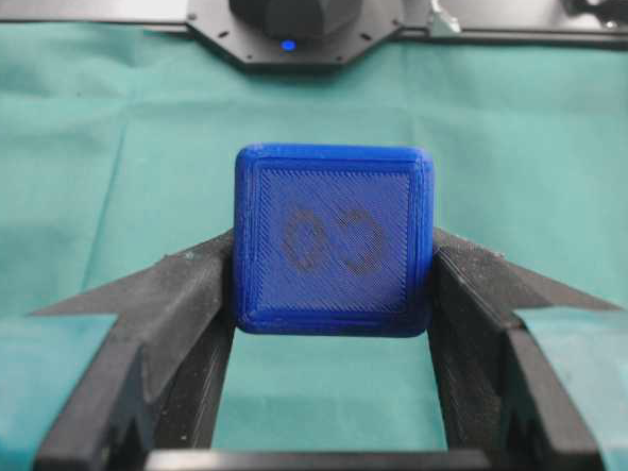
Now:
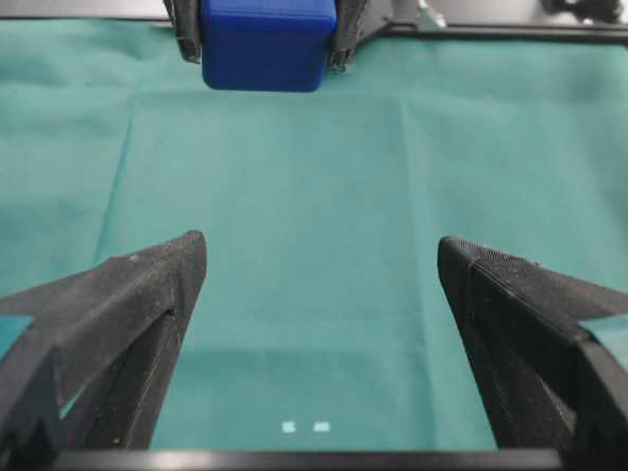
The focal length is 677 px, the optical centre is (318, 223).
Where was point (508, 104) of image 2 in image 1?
[526, 117]
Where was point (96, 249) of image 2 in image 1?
[83, 280]
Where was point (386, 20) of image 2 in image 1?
[396, 24]
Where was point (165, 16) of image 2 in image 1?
[160, 19]
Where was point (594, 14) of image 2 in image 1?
[618, 16]
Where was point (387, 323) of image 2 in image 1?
[395, 365]
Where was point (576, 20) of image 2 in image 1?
[599, 23]
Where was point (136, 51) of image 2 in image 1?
[129, 58]
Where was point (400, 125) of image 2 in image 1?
[410, 141]
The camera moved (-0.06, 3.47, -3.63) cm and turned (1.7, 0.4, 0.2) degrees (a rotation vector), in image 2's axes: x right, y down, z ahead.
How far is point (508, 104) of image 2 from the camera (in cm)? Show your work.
Same point in image 1: (526, 117)
Lens distortion: small
With the camera's turn undone = (526, 117) rotated by (-1.7, -0.4, -0.2) degrees = (520, 137)
Parallax in y = 137 − 104 = 33 px
Pixels from centre = 137 − 223 = -86 px
Depth = (focal length × move down − pixels from centre × move ahead) ÷ parallax = (677 × 3.47 − (-86) × (-3.63)) ÷ 33 = (2349.19 − 312.18) ÷ 33 = 2037.01 ÷ 33 = 61.7 cm
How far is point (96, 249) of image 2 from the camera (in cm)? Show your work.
Same point in image 1: (83, 280)
Lens distortion: small
With the camera's turn undone = (83, 280) rotated by (-1.7, -0.4, -0.2) degrees = (77, 301)
Parallax in y = 301 − 249 = 52 px
Pixels from centre = 301 − 223 = 78 px
Depth = (focal length × move down − pixels from centre × move ahead) ÷ parallax = (677 × 3.47 − 78 × (-3.63)) ÷ 52 = (2349.19 − (-283.14)) ÷ 52 = 2632.33 ÷ 52 = 50.6 cm
